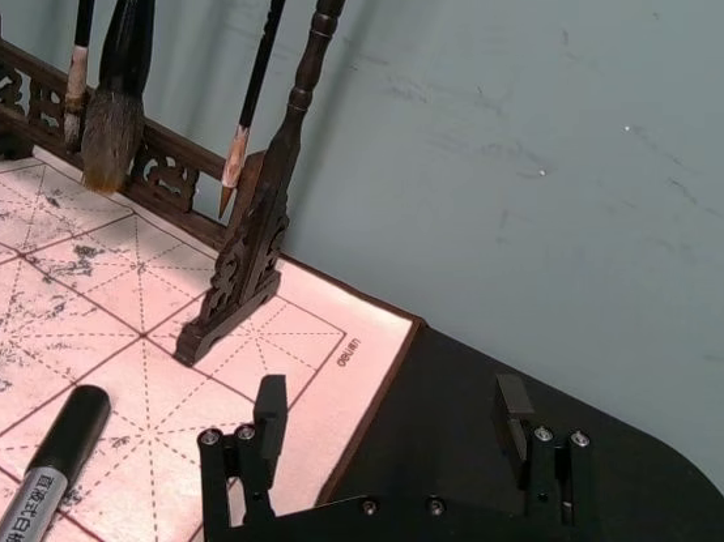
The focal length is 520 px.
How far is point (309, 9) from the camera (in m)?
0.389
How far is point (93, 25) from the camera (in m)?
0.442
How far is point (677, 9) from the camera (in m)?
0.327
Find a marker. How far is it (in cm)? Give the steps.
Pixel: (50, 464)
Edges: (33, 458), (75, 481)
Apparent span = sqrt((75 - 33)^2 + (481 - 458)^2) = 48 px
Physical span ≈ 2.0 cm
Distance from the camera = focal length * physical span / apparent span = 520 * 2.0 / 48 = 21.7 cm
